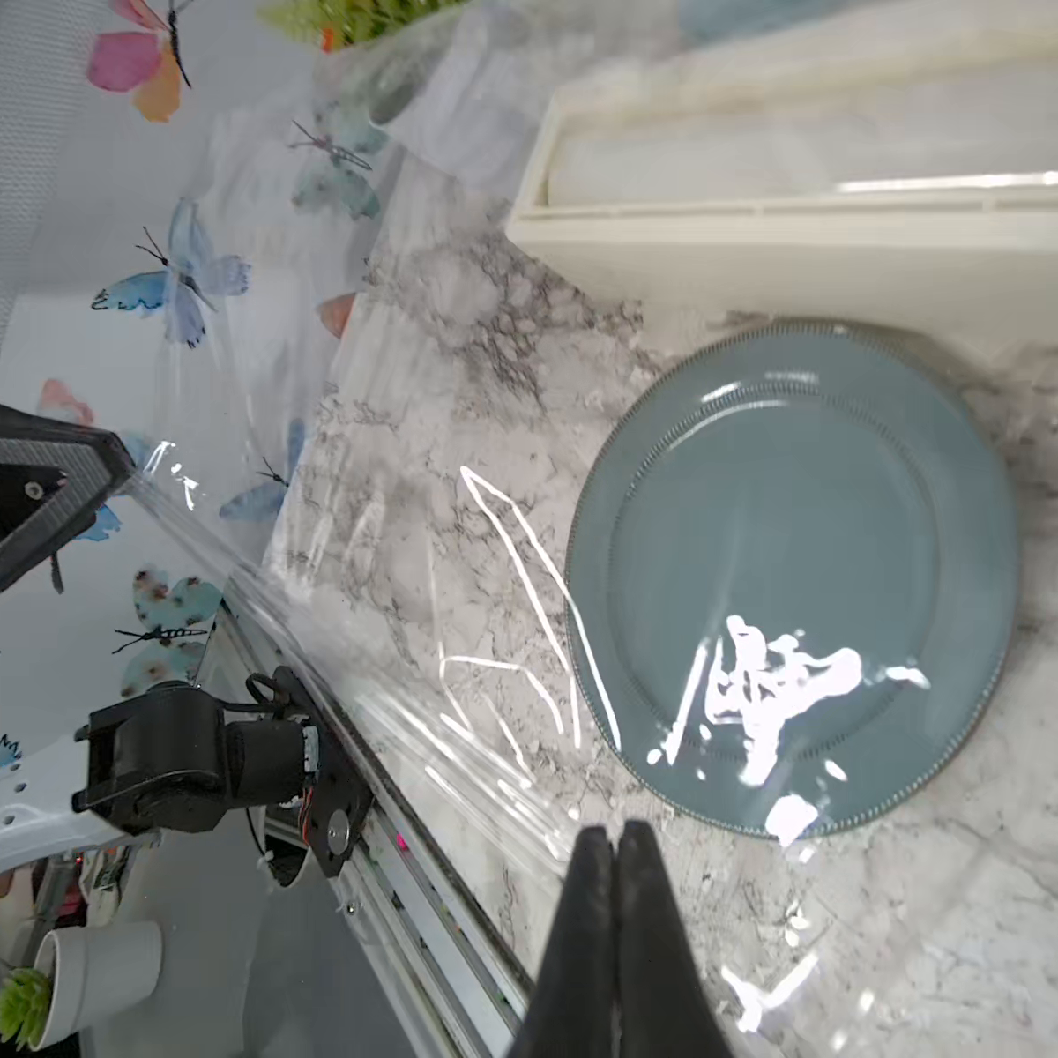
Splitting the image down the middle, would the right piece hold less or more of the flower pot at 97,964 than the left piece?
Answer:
less
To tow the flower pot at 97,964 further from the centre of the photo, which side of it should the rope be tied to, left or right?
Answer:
left
